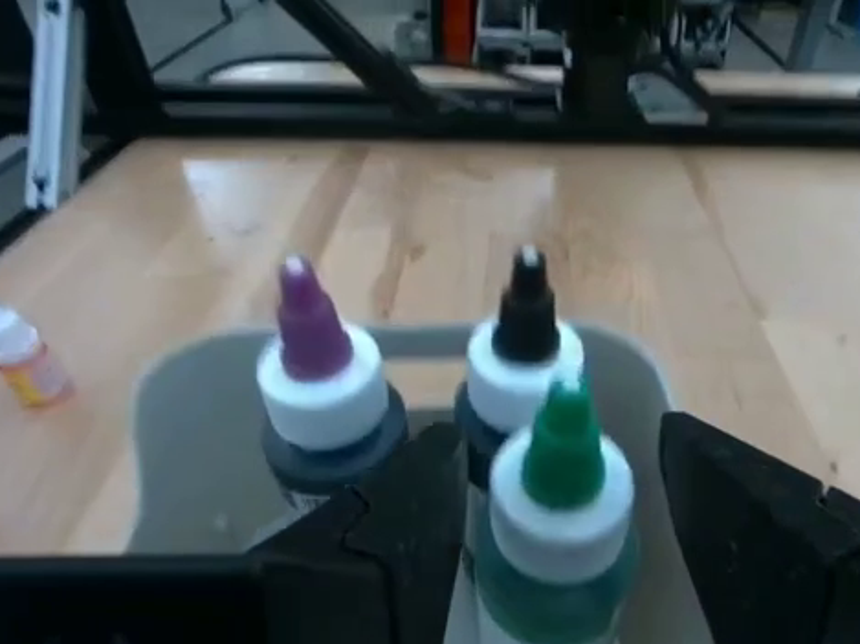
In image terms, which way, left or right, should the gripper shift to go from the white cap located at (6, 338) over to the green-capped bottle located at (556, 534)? right
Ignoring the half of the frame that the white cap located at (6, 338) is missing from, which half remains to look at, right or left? left
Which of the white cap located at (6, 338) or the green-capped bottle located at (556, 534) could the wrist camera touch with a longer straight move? the white cap
